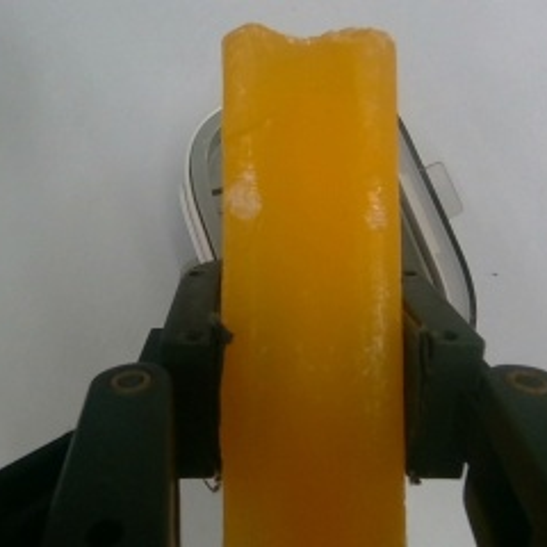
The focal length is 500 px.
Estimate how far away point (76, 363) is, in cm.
21.8
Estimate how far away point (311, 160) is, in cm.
7.8
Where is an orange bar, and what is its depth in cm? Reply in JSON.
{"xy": [313, 438], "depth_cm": 7.8}
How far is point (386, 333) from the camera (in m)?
0.08
